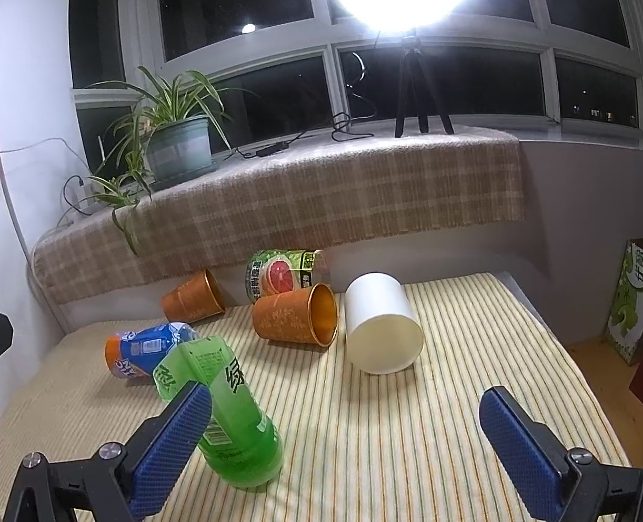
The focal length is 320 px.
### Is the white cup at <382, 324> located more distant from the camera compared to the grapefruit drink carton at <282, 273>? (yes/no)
no

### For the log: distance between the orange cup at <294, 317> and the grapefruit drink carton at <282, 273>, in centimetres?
roughly 8.1 cm

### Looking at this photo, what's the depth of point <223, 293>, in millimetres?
roughly 509 mm

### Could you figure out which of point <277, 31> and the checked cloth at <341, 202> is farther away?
point <277, 31>

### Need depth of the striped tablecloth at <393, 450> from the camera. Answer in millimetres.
roughly 229 mm

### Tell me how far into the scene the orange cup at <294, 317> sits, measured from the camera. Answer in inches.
roughly 13.7 in

